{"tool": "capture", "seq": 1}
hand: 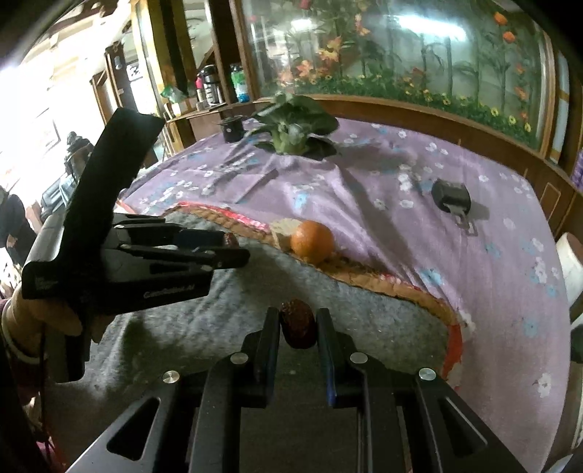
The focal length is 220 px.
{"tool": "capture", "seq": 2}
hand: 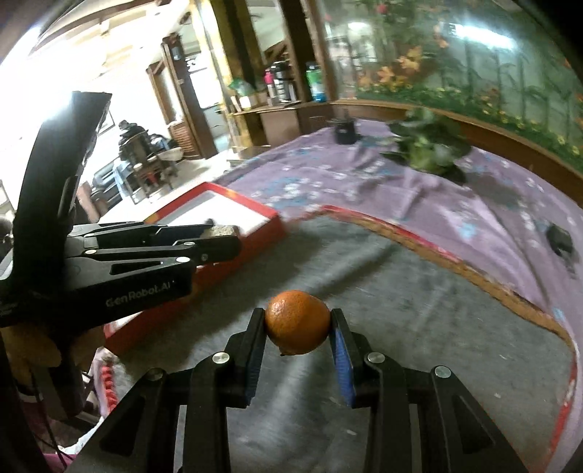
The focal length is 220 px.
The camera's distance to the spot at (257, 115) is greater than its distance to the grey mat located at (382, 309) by 168.3 cm.
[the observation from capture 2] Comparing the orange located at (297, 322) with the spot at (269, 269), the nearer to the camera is the orange located at (297, 322).
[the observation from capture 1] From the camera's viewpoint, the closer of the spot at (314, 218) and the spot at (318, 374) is the spot at (318, 374).
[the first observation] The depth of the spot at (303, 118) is 30.9 cm.
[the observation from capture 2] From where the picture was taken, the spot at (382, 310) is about 17.9 cm away.
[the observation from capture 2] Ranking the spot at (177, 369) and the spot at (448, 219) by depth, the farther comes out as the spot at (448, 219).
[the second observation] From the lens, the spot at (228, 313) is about 20.6 cm away.
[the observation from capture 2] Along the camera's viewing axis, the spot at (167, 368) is 17.1 cm out.
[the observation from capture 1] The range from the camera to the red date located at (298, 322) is 11.3 cm.
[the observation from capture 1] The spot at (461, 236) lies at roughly 20.3 cm from the camera.
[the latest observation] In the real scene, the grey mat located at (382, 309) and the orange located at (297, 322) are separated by 11.0 cm, point to point.
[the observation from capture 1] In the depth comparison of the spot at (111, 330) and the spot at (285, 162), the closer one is the spot at (111, 330).
